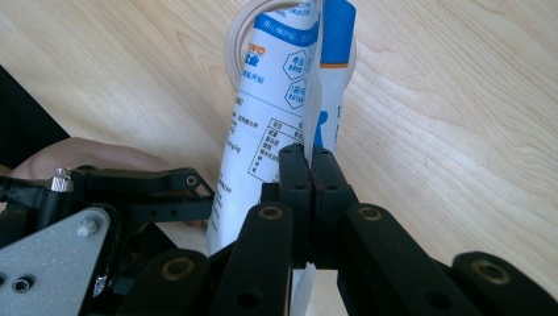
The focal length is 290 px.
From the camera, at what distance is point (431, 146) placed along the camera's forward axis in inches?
10.19

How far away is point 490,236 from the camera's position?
0.841ft

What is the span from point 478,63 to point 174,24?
283 millimetres

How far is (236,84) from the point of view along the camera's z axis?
17.1cm

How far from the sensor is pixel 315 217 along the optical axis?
0.084 metres

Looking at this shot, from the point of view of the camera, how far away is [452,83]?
10.22 inches

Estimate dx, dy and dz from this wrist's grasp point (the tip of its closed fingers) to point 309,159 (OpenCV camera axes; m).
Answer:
(0.003, -0.008, -0.006)

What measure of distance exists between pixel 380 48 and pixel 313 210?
227mm

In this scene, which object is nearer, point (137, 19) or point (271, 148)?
point (271, 148)

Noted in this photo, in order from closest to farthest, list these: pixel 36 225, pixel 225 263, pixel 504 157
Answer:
pixel 225 263
pixel 36 225
pixel 504 157

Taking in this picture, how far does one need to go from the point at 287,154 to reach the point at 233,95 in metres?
0.165

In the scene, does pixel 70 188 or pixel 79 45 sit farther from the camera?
pixel 79 45

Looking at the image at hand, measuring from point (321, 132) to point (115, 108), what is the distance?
0.220m

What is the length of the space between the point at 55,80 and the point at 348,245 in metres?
0.312

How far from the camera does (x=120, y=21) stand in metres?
0.266

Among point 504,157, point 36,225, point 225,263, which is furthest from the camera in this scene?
point 504,157

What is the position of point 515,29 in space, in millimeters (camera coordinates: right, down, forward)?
(217, -118, 260)

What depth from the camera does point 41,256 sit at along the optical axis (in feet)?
0.341

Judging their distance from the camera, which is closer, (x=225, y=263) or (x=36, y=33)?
(x=225, y=263)

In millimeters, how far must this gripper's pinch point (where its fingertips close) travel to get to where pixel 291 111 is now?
44

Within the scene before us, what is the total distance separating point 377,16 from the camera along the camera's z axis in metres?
0.262

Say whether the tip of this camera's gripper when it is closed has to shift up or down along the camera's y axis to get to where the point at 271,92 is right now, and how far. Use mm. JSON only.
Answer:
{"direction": "up", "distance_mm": 41}

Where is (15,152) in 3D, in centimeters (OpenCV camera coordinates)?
(-25.1, -0.6, 27.1)

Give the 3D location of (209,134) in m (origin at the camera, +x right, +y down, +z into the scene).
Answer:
(-0.062, -0.022, 0.262)

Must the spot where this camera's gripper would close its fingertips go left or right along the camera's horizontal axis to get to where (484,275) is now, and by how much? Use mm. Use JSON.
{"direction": "right", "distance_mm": 33}

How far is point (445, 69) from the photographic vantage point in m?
0.260

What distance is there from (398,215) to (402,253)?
216 millimetres
